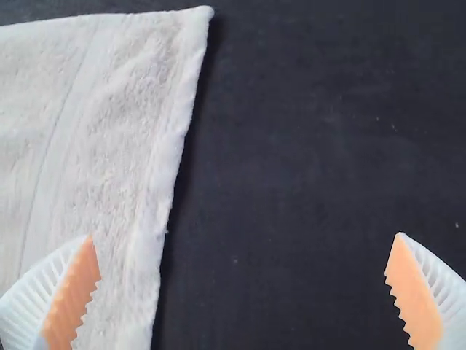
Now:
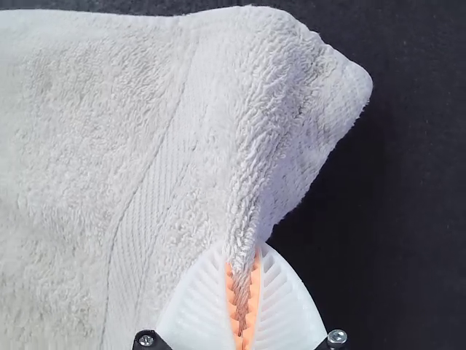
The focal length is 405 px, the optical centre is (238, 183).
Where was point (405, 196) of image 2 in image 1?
[226, 88]
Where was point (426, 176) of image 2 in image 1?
[241, 73]
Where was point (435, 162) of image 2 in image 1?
[248, 64]
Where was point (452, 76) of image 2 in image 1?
[261, 11]
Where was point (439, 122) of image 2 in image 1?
[250, 40]
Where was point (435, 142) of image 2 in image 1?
[246, 52]
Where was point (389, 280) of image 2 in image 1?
[221, 143]
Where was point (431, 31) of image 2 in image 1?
out of view
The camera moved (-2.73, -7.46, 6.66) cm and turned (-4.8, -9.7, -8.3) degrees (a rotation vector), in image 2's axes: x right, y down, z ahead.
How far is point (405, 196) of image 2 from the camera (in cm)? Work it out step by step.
In image 1: (226, 88)
Lens distortion: too large to triangulate
Estimated depth ~ 14.6 cm
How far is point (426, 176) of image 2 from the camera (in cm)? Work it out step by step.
In image 1: (241, 73)
Lens distortion: too large to triangulate
Estimated depth ~ 14.6 cm
